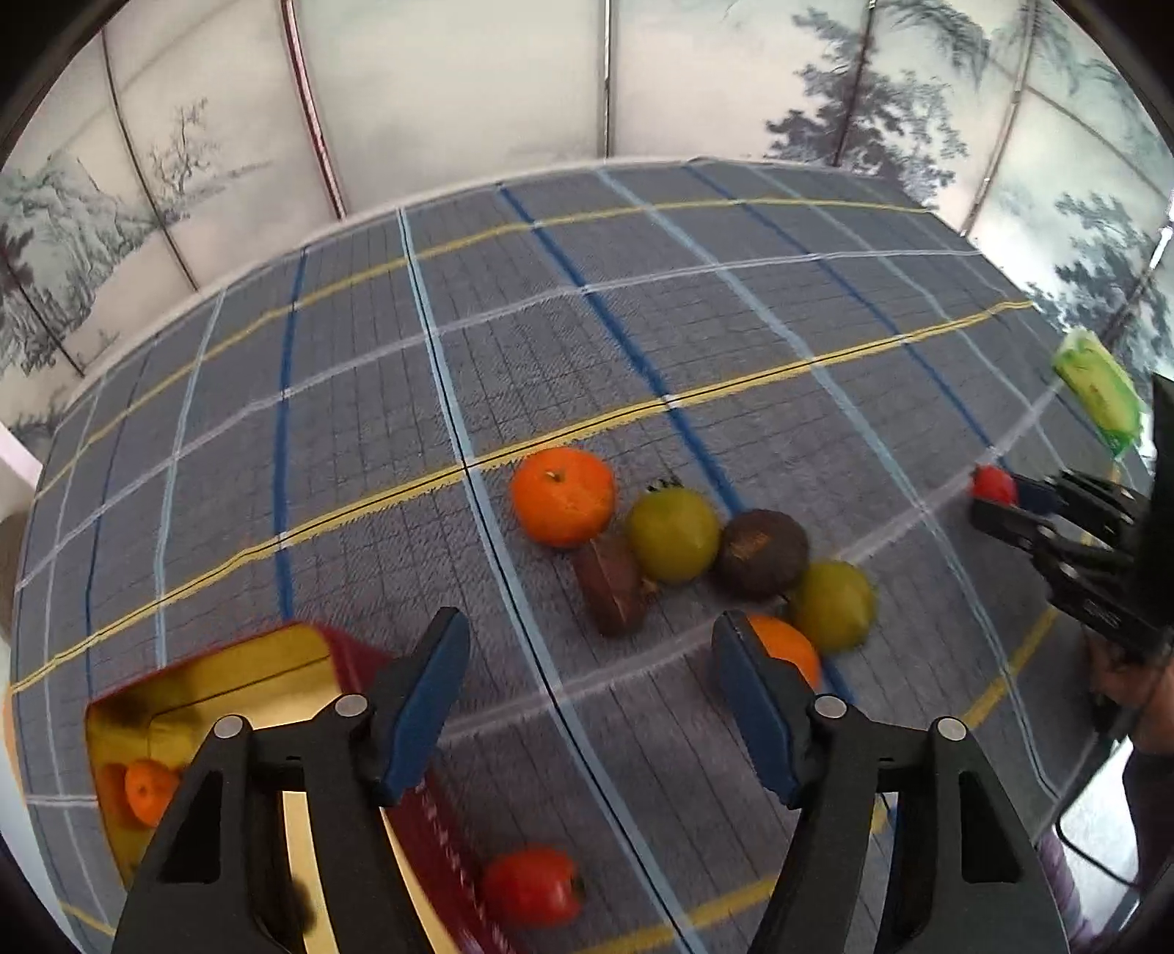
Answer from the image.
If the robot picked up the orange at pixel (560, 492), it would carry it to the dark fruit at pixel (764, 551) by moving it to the right in the frame.
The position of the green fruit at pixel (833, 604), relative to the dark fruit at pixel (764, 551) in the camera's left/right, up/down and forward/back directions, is 0.9 inches to the right, 0.7 inches down and 0.6 inches back.
